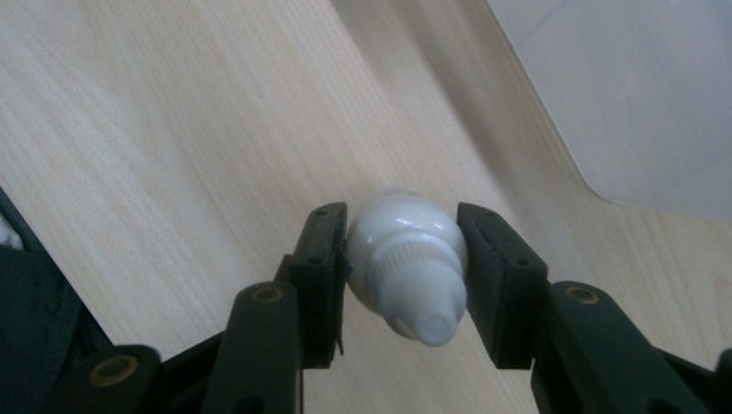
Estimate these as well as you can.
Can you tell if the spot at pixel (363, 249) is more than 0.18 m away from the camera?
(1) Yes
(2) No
2

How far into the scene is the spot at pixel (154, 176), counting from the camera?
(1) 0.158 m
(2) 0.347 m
1

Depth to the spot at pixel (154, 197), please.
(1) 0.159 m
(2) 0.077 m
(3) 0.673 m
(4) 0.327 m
1

